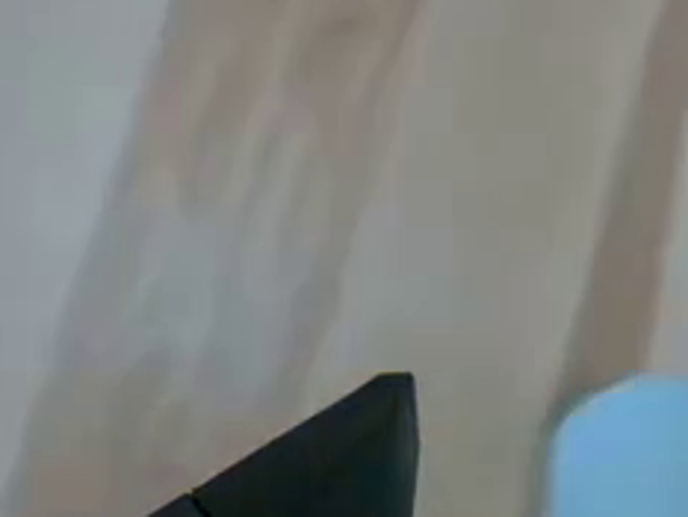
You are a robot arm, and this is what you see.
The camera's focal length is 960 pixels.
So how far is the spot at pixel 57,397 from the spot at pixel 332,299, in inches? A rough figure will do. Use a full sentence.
The direct distance between the spot at pixel 57,397 and the spot at pixel 332,299 works out to 2 inches.
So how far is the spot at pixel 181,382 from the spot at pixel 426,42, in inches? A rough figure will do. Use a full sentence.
The direct distance between the spot at pixel 181,382 and the spot at pixel 426,42 works out to 3 inches.
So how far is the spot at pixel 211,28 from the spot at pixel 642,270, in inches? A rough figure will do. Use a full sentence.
The direct distance between the spot at pixel 211,28 and the spot at pixel 642,270 works out to 4 inches.
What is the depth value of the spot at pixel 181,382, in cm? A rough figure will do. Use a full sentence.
The distance from the camera to the spot at pixel 181,382 is 18 centimetres.
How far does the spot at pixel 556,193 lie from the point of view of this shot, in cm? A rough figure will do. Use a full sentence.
The spot at pixel 556,193 is at a depth of 18 centimetres.
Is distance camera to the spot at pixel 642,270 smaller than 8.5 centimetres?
No
